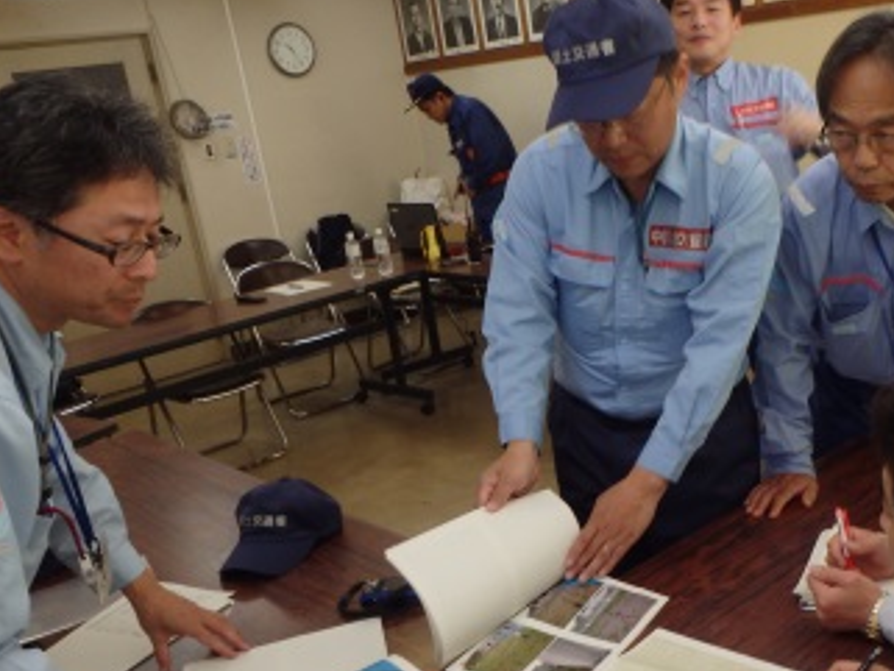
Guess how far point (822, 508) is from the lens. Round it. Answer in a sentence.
The z-distance from the camera to point (822, 508) is 1.5 m.
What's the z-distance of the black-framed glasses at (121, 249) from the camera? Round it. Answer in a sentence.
Relative to the camera, the black-framed glasses at (121, 249) sits at a depth of 1.2 m.
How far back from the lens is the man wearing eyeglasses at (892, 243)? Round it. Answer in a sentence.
Relative to the camera, the man wearing eyeglasses at (892, 243) sits at a depth of 1.6 m.
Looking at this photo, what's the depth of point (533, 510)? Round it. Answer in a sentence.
The camera is separated from point (533, 510) by 1.4 m.
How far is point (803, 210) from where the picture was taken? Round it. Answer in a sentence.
Relative to the camera, point (803, 210) sits at a depth of 1.6 m.
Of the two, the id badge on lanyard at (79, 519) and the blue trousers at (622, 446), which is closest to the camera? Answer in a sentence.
From the camera's viewpoint, the closer of the id badge on lanyard at (79, 519) and the blue trousers at (622, 446) is the id badge on lanyard.
